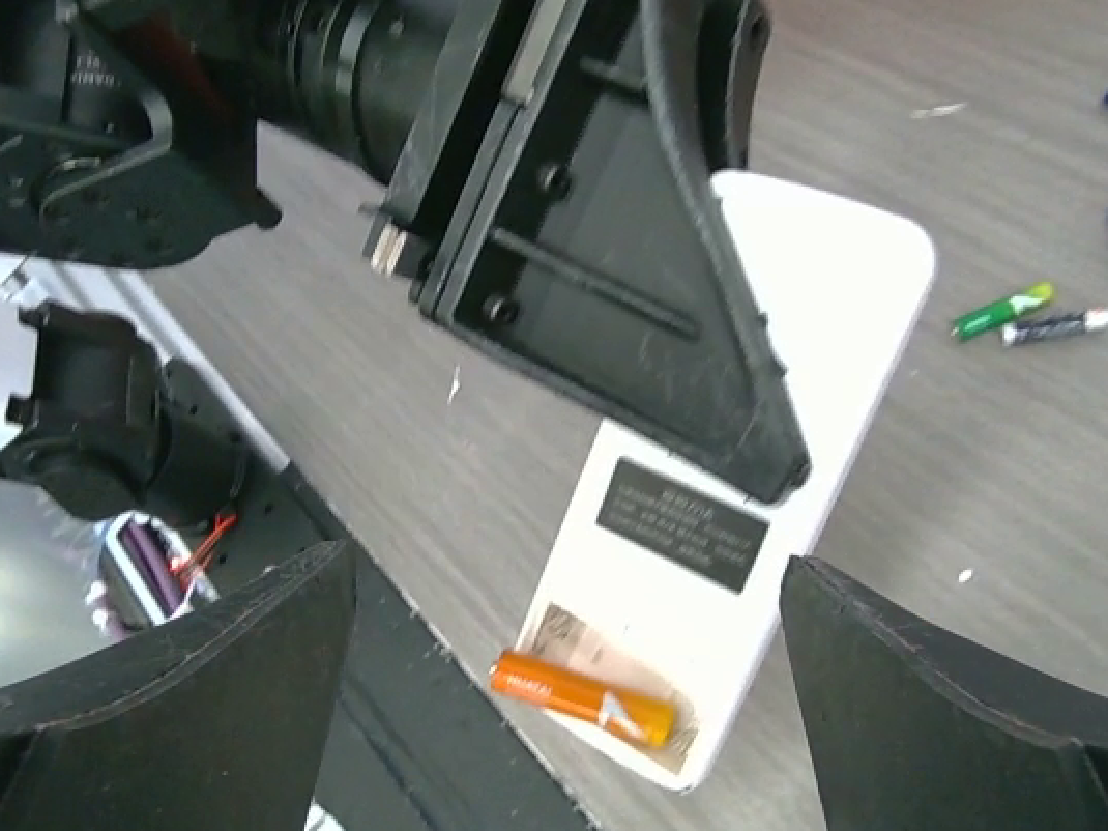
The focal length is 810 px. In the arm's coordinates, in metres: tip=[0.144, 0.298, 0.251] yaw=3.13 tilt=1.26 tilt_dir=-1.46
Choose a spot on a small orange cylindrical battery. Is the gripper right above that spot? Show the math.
Small orange cylindrical battery: pixel (640, 720)
Where the gripper would land: (629, 609)
Gap right in the picture: about -0.001 m
Gap up in the picture: about -0.023 m
Picture right, in the arm's axes = (cos(yaw), sin(yaw)) = (cos(3.13), sin(3.13)) = (-1.000, 0.012)
Picture up, in the arm's axes = (-sin(yaw), cos(yaw)) = (-0.012, -1.000)
Move = gap right * picture right + gap up * picture up = -0.001 * (-1.000, 0.012) + (-0.023) * (-0.012, -1.000) = (0.001, 0.023) m
Target = tip + move = (0.144, 0.298) + (0.001, 0.023) = (0.145, 0.321) m
Distance to move = sqrt(0.001^2 + 0.023^2) = 0.023 m
Lined up (within 0.02 m)? 0.023 >= 0.02, so no
